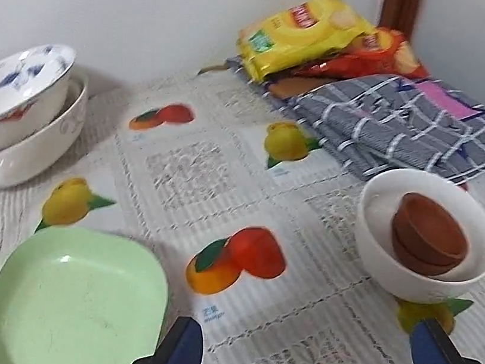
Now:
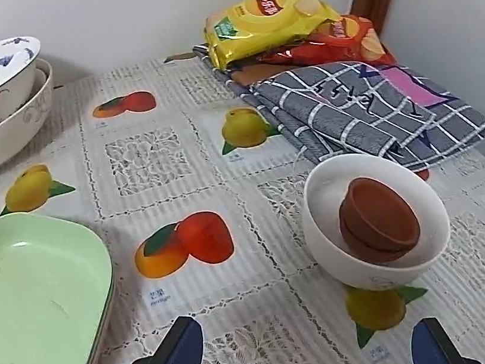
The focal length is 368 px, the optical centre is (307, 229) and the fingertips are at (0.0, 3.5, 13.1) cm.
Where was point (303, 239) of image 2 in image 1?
[356, 254]
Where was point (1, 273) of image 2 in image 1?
[42, 288]
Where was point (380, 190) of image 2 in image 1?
[429, 205]
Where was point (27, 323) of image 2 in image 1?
[73, 341]
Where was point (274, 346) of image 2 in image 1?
[332, 361]
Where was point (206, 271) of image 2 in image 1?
[260, 287]
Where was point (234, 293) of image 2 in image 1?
[289, 309]
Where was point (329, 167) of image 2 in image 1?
[380, 182]
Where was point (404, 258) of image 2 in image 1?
[454, 271]
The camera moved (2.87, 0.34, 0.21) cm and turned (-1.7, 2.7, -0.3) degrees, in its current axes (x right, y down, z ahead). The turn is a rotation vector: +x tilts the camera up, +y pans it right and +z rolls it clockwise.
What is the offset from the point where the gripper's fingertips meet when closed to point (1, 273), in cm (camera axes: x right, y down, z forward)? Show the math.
Same point in image 1: (42, 288)
Lens distortion: too large to triangulate
Depth by eye ≈ 21.7 cm
Right of the camera ≈ -24.5 cm
Down from the camera ≈ 3.5 cm
Offset = (right, down, depth) - fingertips = (-24.5, 3.5, 21.7) - (0.0, 3.5, 13.1) = (-24.5, 0.0, 8.6) cm
Between the fingers? no
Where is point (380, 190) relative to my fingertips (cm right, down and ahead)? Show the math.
Same point in image 1: (429, 205)
Lens distortion: too large to triangulate
Depth by eye ≈ 30.3 cm
Right of the camera ≈ 6.2 cm
Down from the camera ≈ -3.3 cm
Offset = (right, down, depth) - fingertips = (6.2, -3.3, 30.3) - (0.0, 3.5, 13.1) = (6.2, -6.8, 17.2) cm
Between the fingers? no
